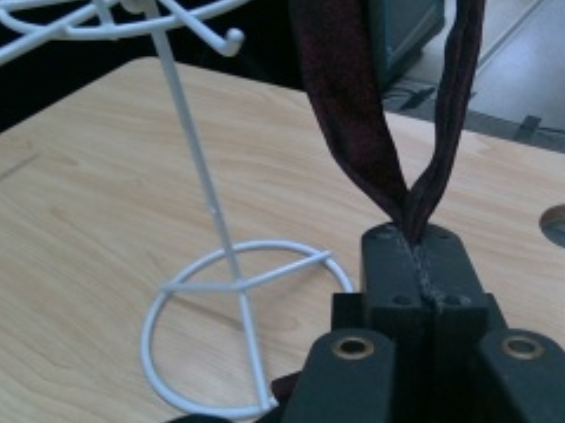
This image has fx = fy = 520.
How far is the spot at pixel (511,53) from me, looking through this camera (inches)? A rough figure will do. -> That's 75 in.
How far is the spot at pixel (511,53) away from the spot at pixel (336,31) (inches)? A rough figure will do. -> I'd say 82 in.
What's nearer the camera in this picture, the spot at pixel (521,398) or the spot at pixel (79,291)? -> It looks like the spot at pixel (521,398) is nearer.
